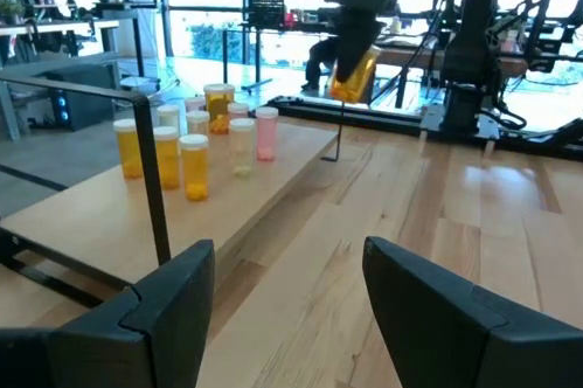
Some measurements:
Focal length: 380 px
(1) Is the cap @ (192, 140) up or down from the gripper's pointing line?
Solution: It's down in the gripper's frame.
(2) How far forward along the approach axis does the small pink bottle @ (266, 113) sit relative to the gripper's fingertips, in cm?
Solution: Looks like 35.1 centimeters.
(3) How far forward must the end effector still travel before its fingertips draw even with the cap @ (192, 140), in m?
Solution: About 0.265 meters.
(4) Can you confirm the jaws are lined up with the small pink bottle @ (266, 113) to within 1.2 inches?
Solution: Yes
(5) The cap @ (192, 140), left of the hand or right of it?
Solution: I'm going with left.
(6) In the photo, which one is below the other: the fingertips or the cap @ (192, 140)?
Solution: In the photo, the fingertips are below the cap @ (192, 140).
